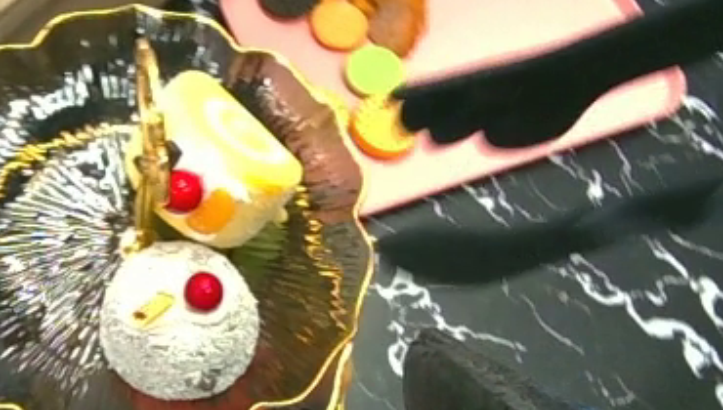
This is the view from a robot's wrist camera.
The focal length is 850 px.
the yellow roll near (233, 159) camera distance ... 10.9 inches.
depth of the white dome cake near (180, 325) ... 10.6 inches.
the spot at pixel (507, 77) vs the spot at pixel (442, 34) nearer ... The spot at pixel (507, 77).
